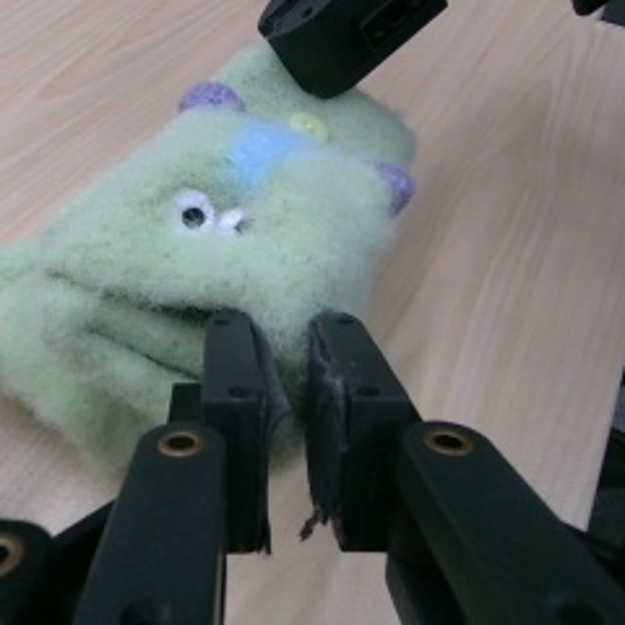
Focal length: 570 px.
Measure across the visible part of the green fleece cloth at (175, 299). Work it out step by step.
Actual span ≈ 12.4 cm
Edge pixels: (36, 413), (397, 119)
Span in the image = √((397 - 36)² + (413 - 119)²) = 466 px
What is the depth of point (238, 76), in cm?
14.3
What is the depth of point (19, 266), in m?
0.19
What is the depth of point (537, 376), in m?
0.19
